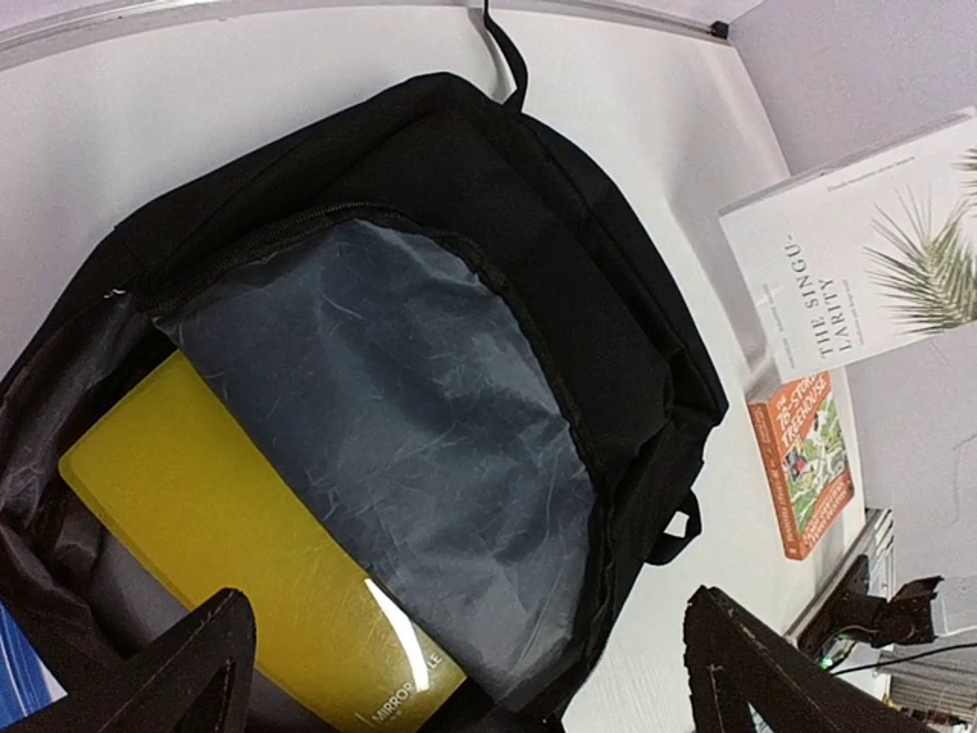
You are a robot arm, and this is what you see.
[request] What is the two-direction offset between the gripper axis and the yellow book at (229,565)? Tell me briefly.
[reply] The gripper should go 11.7 cm left and 9.5 cm down.
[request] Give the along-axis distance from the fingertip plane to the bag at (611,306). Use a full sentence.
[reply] The approach depth from the fingertips to the bag at (611,306) is about 21.6 cm.
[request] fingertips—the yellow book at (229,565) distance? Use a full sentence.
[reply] From the end effector fingertips to the yellow book at (229,565) it is 17.5 cm.
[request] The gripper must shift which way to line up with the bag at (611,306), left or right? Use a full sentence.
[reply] In the photo, the bag at (611,306) is found to the right of the gripper.
